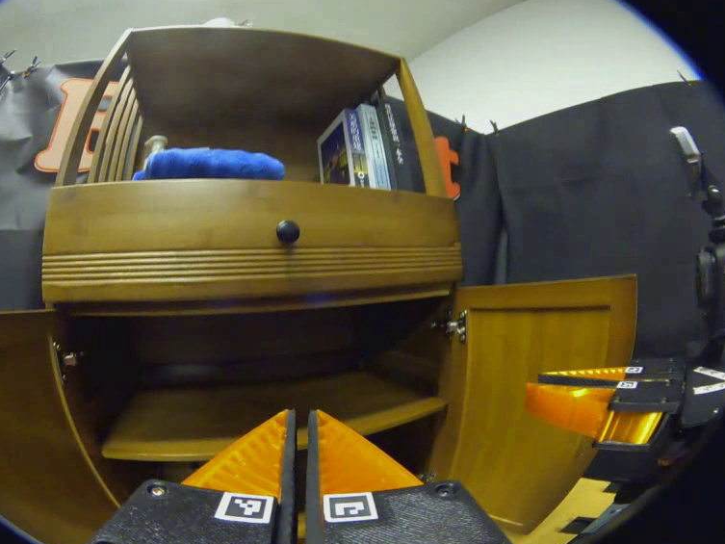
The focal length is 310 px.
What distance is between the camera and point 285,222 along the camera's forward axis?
0.315 m

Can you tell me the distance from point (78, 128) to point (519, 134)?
1381mm

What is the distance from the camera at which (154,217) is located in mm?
260

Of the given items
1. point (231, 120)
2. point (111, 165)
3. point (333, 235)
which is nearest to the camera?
point (333, 235)

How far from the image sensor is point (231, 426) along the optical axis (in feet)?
1.228

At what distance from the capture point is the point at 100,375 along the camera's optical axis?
1.004 feet

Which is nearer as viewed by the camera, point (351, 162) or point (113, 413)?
point (113, 413)

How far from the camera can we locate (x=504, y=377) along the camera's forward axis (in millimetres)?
358

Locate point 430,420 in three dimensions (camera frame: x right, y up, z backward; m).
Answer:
(0.138, -0.306, -0.502)

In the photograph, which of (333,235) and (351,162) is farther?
(351,162)

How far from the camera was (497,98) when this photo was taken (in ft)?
3.938

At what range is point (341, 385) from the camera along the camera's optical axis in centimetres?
58.0

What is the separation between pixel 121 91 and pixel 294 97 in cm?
42.4

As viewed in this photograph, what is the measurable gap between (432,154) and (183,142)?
0.626 m

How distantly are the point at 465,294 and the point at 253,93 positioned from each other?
0.697 m

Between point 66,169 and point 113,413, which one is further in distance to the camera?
point 113,413

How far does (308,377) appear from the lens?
63.4 cm

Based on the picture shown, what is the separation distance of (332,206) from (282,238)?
82mm

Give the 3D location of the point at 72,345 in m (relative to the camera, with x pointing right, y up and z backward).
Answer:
(-0.334, -0.103, -0.233)

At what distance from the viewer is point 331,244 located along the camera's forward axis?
34.9cm

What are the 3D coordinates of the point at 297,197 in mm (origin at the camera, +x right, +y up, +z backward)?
(-73, 97, -338)

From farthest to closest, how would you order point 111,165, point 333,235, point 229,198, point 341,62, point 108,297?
1. point 341,62
2. point 111,165
3. point 333,235
4. point 229,198
5. point 108,297

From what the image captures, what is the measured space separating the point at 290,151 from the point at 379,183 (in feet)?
1.115
